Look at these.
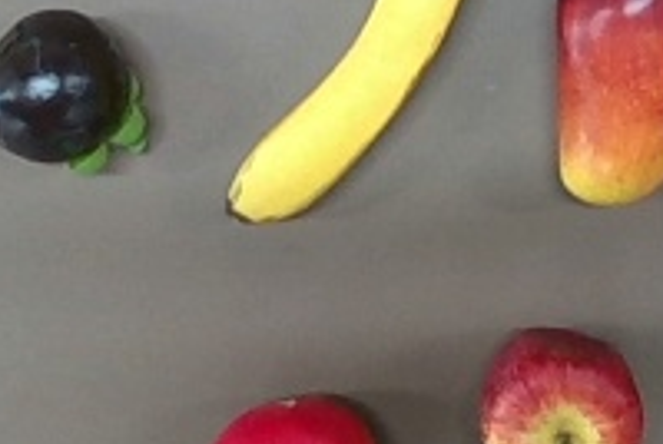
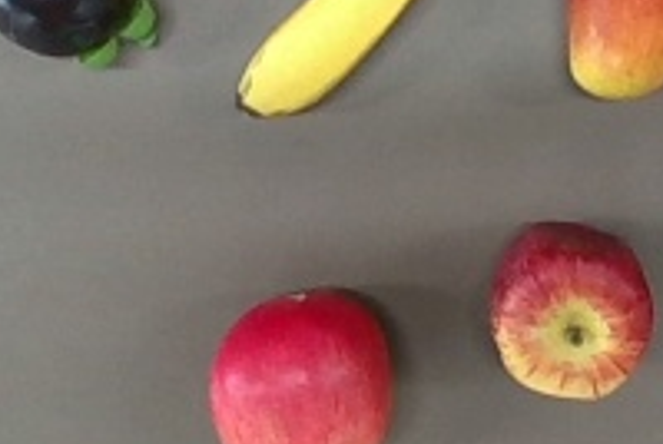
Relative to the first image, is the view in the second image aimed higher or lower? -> lower
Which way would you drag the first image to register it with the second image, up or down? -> up
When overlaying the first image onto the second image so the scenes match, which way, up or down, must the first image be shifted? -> up
